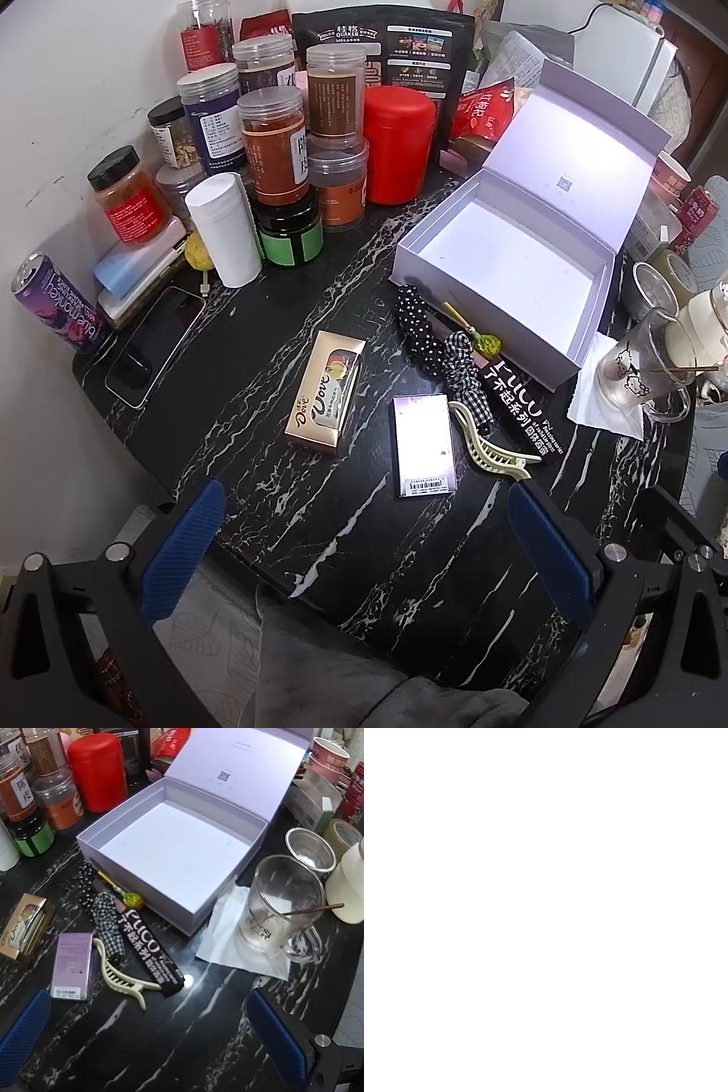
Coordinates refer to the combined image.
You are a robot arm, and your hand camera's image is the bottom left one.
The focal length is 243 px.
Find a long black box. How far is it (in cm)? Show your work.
Position in the image: (152, 947)
Endpoints: (136, 952), (155, 938)
Apparent span = √((155 − 136)² + (952 − 938)²) = 24 px
Real span ≈ 3.0 cm
Depth = focal length × real span / apparent span = 243 × 3.0 / 24 = 30.4 cm
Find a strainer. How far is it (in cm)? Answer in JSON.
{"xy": [311, 853], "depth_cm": 35.5}
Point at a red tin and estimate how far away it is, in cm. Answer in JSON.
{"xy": [97, 773], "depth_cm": 38.0}
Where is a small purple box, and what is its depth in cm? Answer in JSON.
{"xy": [72, 967], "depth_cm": 29.7}
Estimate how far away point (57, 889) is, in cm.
38.1
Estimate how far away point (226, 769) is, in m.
0.364
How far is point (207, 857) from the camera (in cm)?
38.3
